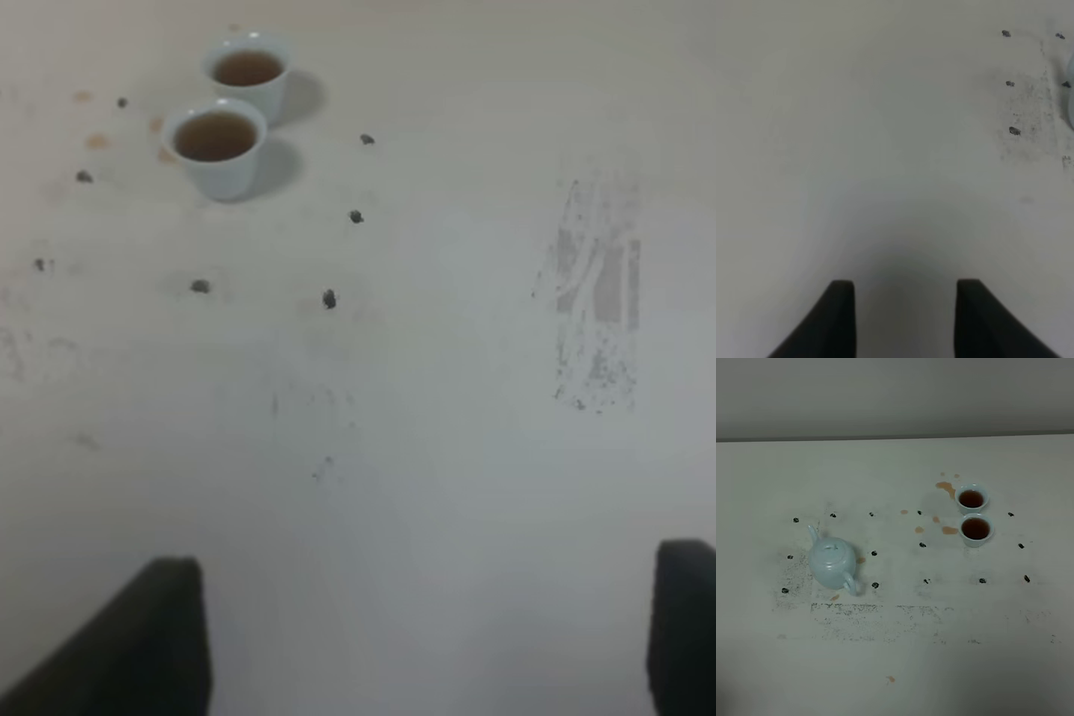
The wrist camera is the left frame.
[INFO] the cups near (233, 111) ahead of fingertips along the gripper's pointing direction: 40.1 cm
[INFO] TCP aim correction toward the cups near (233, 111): Left 9.4 cm / up 4.0 cm
